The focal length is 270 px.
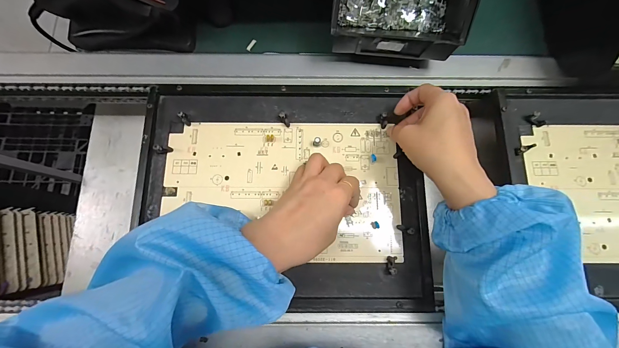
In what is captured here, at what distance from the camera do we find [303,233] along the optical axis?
0.25 meters

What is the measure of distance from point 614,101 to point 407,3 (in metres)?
0.31

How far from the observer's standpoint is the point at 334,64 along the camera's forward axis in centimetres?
36.7

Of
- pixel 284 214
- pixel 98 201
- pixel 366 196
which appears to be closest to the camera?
pixel 284 214

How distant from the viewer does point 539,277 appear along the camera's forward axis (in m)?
0.22

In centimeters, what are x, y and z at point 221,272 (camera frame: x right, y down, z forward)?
(-7.3, 8.2, 22.7)

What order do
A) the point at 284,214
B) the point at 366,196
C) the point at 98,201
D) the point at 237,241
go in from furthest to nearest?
1. the point at 98,201
2. the point at 366,196
3. the point at 284,214
4. the point at 237,241

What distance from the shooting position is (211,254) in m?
0.22

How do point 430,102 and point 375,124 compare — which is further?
point 375,124

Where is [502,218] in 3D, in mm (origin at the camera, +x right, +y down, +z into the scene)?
(151, 35, 214)

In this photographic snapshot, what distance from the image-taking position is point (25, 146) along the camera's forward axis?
2.990ft

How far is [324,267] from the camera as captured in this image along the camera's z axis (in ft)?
1.06

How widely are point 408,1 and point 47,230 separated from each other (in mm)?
956

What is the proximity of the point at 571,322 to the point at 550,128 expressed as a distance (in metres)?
0.25

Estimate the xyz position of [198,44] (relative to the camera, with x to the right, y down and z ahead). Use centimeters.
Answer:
(-15.3, -17.9, 37.5)

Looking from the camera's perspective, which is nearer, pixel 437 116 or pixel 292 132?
pixel 437 116

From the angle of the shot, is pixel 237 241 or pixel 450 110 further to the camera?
pixel 450 110

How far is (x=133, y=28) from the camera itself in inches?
13.48

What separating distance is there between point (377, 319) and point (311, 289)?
0.263ft

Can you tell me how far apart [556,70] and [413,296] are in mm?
352

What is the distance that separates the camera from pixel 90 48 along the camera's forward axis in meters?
0.36

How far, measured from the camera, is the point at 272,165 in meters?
0.35

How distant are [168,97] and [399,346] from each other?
413 mm
